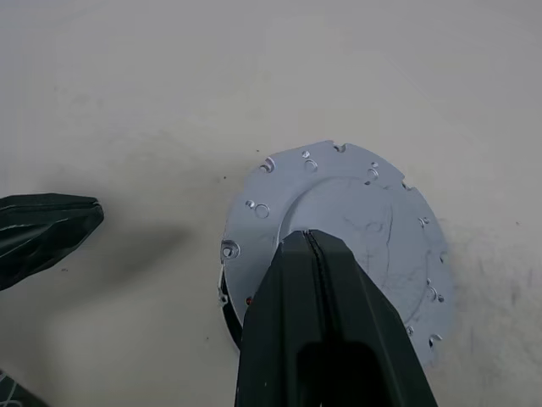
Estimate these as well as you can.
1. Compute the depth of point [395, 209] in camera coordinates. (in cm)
Roughly 11.8 centimetres.
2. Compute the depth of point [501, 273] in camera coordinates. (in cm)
Roughly 17.3 centimetres.
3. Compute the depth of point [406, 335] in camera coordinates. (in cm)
Roughly 6.3 centimetres.
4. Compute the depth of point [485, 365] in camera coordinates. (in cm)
Roughly 15.0 centimetres.
